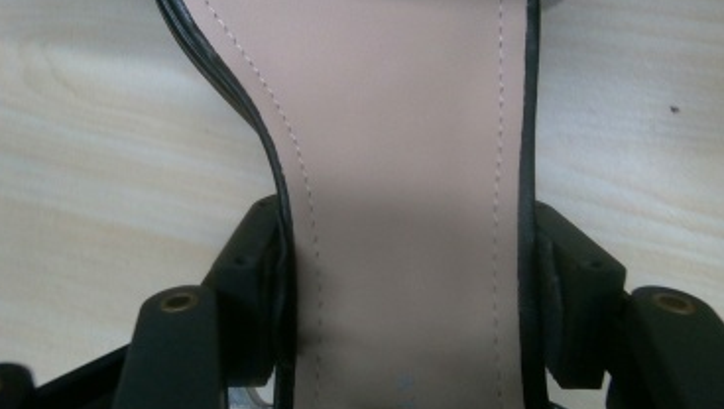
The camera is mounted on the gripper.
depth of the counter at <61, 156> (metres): 0.187
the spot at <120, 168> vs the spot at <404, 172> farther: spot at <120, 168>
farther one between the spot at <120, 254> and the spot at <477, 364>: spot at <120, 254>
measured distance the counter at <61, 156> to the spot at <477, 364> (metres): 0.196
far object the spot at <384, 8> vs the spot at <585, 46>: spot at <585, 46>
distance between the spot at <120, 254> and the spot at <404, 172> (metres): 0.156
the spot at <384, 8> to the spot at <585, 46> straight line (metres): 0.107
